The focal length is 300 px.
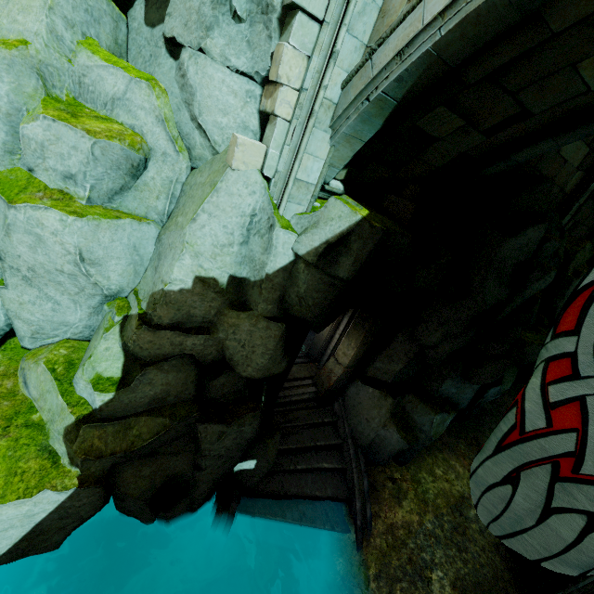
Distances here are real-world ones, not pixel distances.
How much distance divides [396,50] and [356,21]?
0.89 m

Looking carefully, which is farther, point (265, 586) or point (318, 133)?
point (265, 586)

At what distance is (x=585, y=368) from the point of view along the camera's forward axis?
231cm

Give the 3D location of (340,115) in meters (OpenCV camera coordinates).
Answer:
(0.65, -2.72, 4.45)

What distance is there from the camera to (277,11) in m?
4.04

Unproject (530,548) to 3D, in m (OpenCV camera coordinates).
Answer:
(2.30, 2.49, 2.93)

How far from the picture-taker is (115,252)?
5297mm

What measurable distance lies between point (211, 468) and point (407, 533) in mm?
6047

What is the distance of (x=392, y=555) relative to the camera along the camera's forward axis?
795 cm

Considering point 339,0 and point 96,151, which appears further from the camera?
point 96,151

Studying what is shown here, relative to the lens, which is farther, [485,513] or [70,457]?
[70,457]

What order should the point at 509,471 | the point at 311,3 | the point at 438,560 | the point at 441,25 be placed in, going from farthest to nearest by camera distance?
1. the point at 438,560
2. the point at 311,3
3. the point at 441,25
4. the point at 509,471

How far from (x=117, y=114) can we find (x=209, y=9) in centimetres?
231

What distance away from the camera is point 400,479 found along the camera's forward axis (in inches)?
376

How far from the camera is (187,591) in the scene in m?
6.62

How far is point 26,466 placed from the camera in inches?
193

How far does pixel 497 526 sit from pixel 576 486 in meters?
1.23

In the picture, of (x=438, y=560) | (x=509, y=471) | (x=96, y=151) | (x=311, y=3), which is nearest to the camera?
(x=509, y=471)

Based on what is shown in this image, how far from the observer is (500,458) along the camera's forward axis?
3.06 meters

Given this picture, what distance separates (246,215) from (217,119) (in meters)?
1.65

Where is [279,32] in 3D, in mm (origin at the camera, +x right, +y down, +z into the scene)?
(-241, -3713, 4176)

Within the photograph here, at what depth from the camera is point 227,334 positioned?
571 centimetres

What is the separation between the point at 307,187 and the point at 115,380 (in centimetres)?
487
